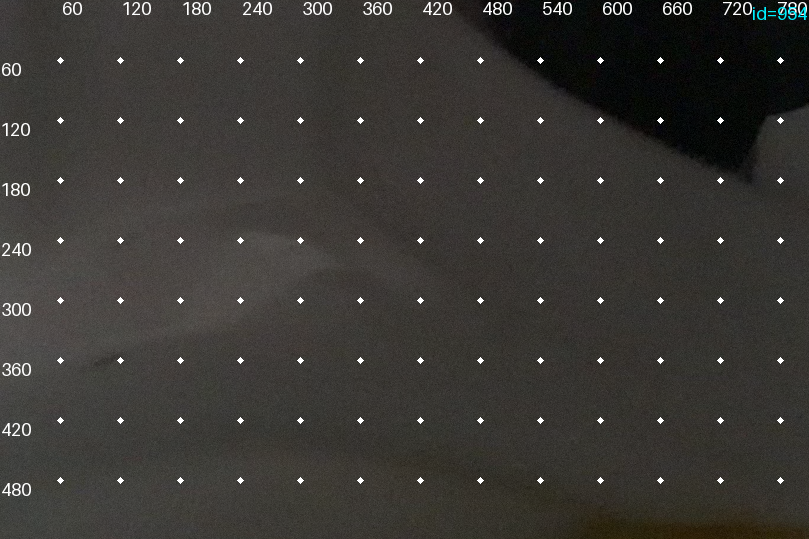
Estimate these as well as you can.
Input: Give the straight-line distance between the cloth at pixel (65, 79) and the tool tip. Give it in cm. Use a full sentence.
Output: The gap from the gripper tips to the cloth at pixel (65, 79) is around 6.2 cm.
